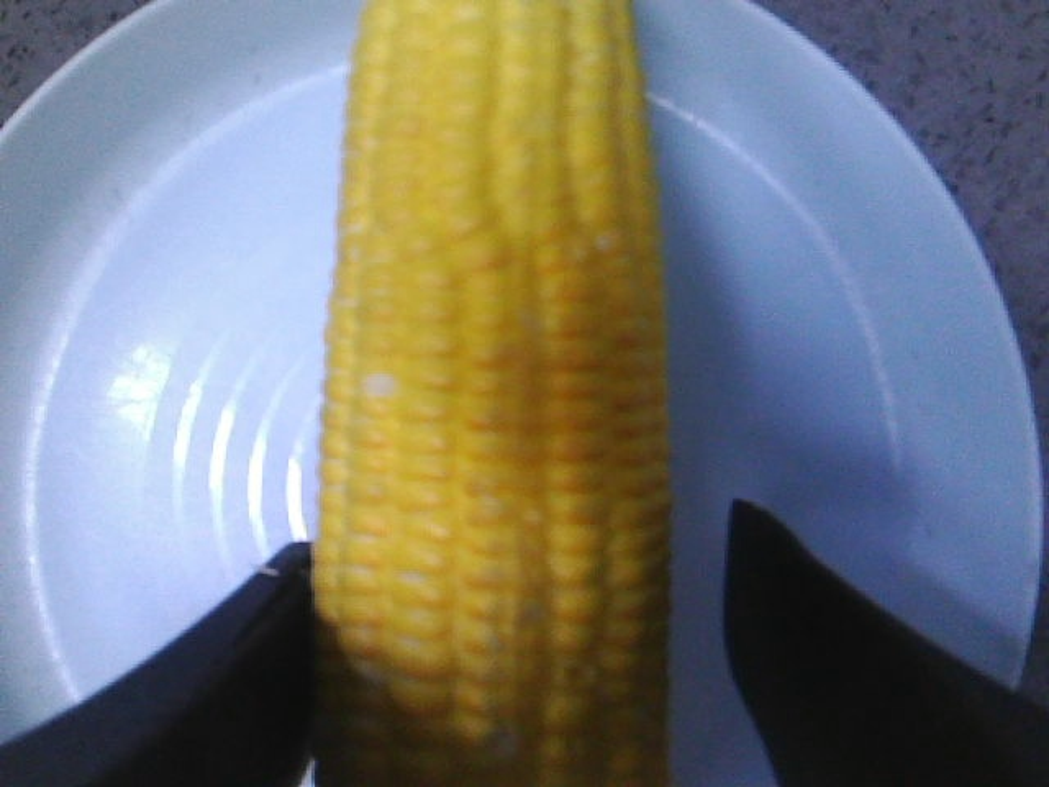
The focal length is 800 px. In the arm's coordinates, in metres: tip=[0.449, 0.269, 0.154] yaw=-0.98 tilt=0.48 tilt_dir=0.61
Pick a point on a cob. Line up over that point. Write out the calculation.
Cob: at (492, 409)
Spot straight below the gripper: (540, 596)
Offset right in the image ≈ -0.005 m
Offset up in the image ≈ 0.025 m
Image right, in the arm's axes = (cos(yaw), sin(yaw)) = (cos(-0.98), sin(-0.98)) = (0.557, -0.830)
Image up, in the arm's axes = (-sin(yaw), cos(yaw)) = (0.830, 0.557)
Move = offset right × image right + offset up × image up = -0.005 × (0.557, -0.830) + 0.025 × (0.830, 0.557) = (0.018, 0.018) m
New position = tip + move = (0.449, 0.269) + (0.018, 0.018) = (0.467, 0.287) m
Distance to move = √(0.018² + 0.018²) = 0.025 m
Lined up to begin with (within 0.02 m)? 0.025 ≥ 0.02, so no
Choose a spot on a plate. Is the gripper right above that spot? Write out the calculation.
Plate: at (146, 330)
Spot straight below the gripper: (540, 596)
Offset right in the image ≈ -0.067 m
Offset up in the image ≈ 0.044 m
Image right, in the arm's axes = (cos(yaw), sin(yaw)) = (cos(-0.98), sin(-0.98)) = (0.557, -0.830)
Image up, in the arm's axes = (-sin(yaw), cos(yaw)) = (0.830, 0.557)
Move = offset right × image right + offset up × image up = -0.067 × (0.557, -0.830) + 0.044 × (0.830, 0.557) = (-0.001, 0.080) m
New position = tip + move = (0.449, 0.269) + (-0.001, 0.080) = (0.448, 0.349) m
Distance to move = √((-0.001)² + 0.080²) = 0.080 m
Lined up (within 0.02 m)? 0.080 ≥ 0.02, so no
